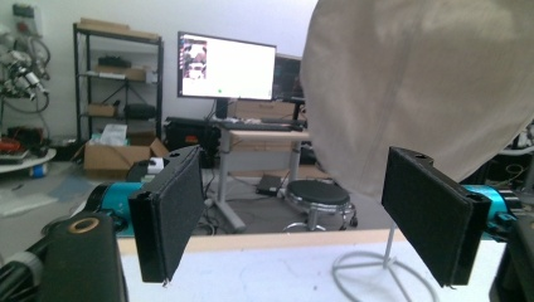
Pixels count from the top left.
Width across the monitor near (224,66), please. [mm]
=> about 340 millimeters
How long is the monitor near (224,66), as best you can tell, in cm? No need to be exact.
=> about 59 centimeters
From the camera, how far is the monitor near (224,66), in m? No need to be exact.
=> about 1.65 meters
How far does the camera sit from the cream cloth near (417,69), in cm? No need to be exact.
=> about 22 centimeters
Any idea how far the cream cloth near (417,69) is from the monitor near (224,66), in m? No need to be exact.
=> about 1.55 meters
